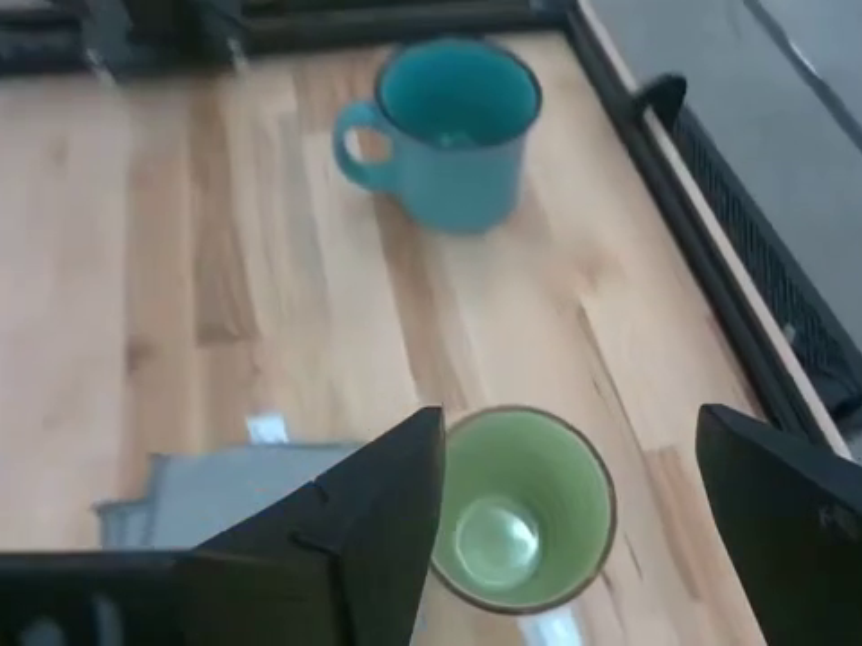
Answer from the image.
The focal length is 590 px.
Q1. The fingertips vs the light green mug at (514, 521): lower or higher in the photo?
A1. The fingertips are higher in the photo.

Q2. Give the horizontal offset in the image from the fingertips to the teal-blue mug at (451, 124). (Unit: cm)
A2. 6.0 cm to the left.

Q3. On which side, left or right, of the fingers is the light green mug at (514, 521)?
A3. For the light green mug at (514, 521), it's left.

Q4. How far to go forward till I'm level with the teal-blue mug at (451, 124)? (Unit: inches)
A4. About 14.7 in.

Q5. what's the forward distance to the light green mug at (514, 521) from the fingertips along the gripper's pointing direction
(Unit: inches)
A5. That'd be 7.4 in.

